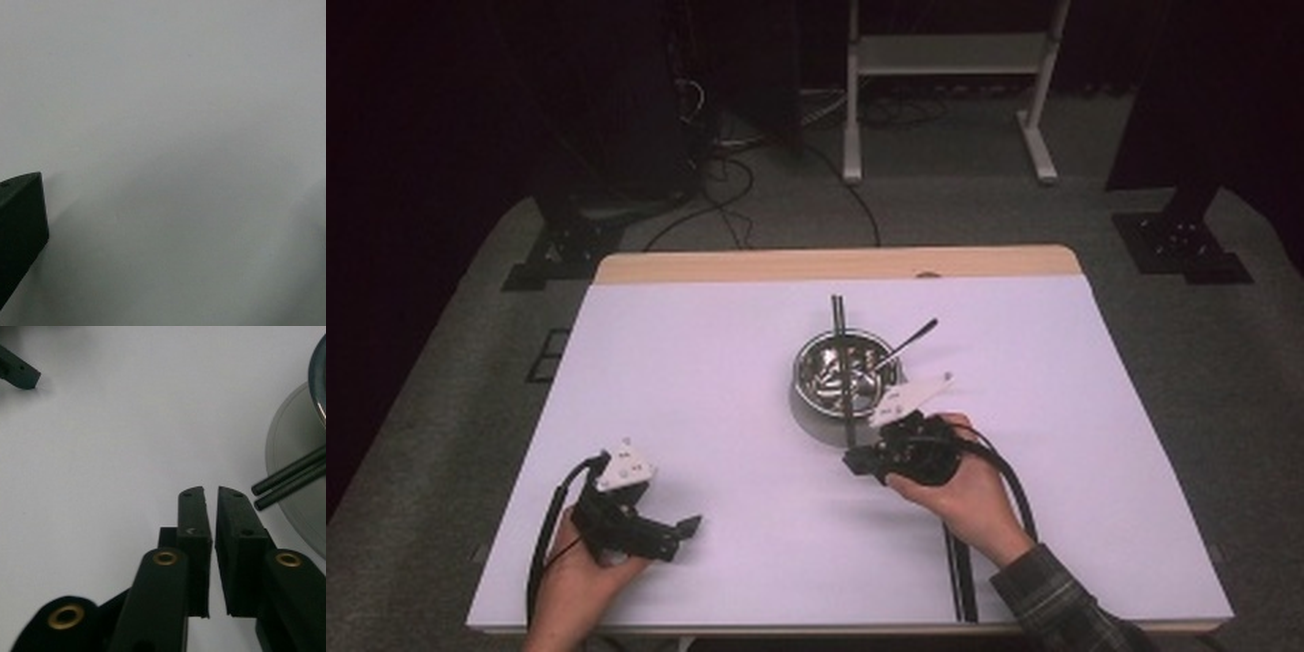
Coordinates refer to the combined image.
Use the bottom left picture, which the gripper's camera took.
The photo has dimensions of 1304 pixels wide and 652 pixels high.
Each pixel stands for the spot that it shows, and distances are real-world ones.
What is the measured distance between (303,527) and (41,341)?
0.26m

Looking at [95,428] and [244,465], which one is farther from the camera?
[95,428]

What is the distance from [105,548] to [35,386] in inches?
5.82

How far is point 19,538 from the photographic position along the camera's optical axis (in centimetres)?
16.9

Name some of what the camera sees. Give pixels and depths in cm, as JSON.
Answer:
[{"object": "shiny steel bowl", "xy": [322, 404], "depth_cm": 12.4}]

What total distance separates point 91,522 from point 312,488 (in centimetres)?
12.4

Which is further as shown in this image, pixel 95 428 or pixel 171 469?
pixel 95 428

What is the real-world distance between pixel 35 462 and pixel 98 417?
0.167 ft

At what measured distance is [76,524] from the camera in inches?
6.65

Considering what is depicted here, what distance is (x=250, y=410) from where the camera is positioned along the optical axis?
192mm

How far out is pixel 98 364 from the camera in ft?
0.77

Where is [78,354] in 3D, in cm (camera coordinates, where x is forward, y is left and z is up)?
(24.4, 6.9, 10.9)

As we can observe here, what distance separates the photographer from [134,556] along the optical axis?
155 mm

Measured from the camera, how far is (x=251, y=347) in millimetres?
223

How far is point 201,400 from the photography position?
0.664ft

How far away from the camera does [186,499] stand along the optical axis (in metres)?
0.10

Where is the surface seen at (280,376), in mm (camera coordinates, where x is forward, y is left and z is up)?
(204, -83, 79)

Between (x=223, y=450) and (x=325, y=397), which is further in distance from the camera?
(x=223, y=450)
